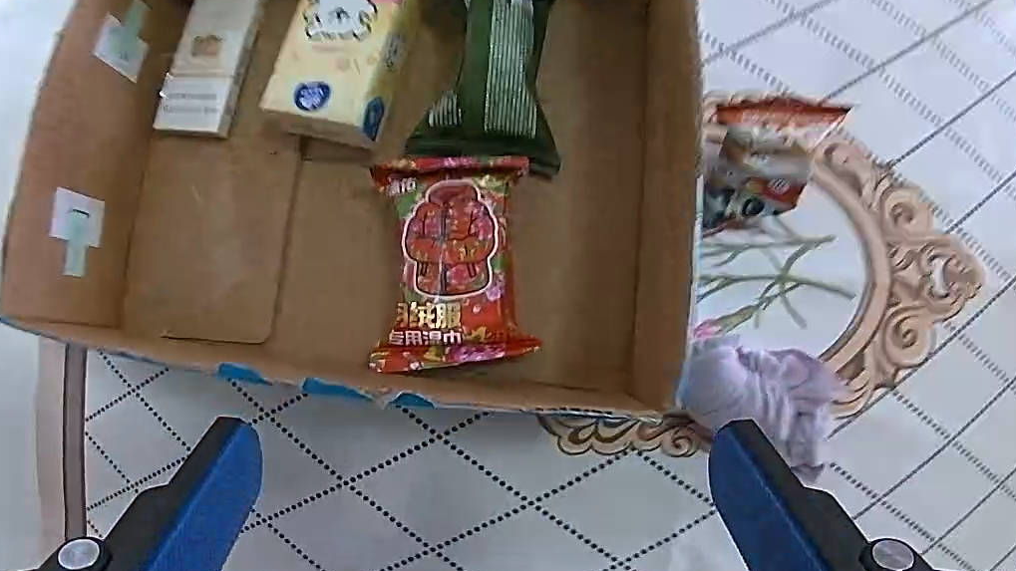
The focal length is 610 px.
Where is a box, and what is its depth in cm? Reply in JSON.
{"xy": [246, 257], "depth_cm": 33.9}
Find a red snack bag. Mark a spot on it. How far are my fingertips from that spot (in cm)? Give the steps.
Where the fingertips would meet: pixel (491, 423), depth ~ 12.9 cm
Red snack bag: pixel (457, 293), depth ~ 29.1 cm
Ahead = object depth - fingertip depth = 29.1 - 12.9 = 16.2 cm
Right of the fingertips ~ -1.5 cm
Down from the fingertips ~ -1.8 cm
Total distance = sqrt(ahead**2 + right**2 + down**2) = sqrt(16.2**2 + (-1.5)**2 + (-1.8)**2) = 16.4 cm
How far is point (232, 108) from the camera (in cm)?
35.0
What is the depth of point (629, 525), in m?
0.300
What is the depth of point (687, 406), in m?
0.286
